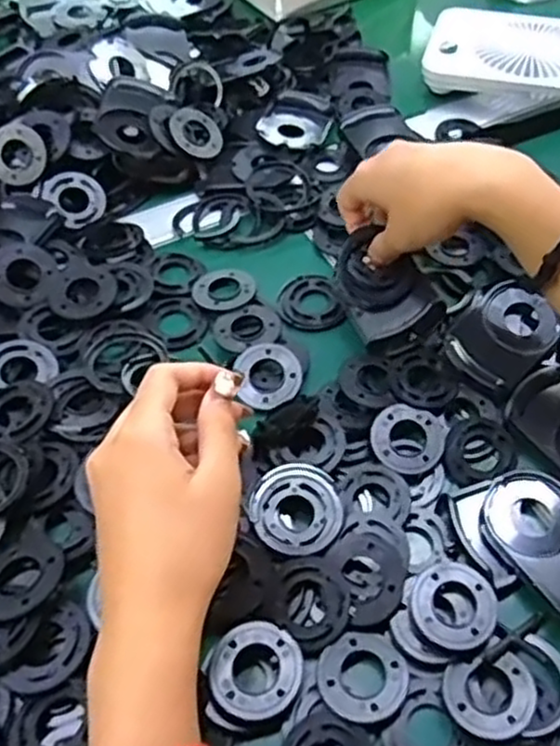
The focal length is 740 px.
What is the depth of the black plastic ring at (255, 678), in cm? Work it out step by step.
Opposite edges: (255, 620), (255, 723)
Real size: about 5.0 cm
Size in pixels = 723 - 620 = 103 px
Depth = focal length * real size / size in pixels = 740 * 5.0 / 103 = 35.9 cm
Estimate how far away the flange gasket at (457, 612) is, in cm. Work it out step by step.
Opposite edges: (451, 560), (451, 654)
Real size: about 4.8 cm
Size in pixels = 654 - 560 = 94 px
Depth = focal length * real size / size in pixels = 740 * 4.8 / 94 = 37.8 cm
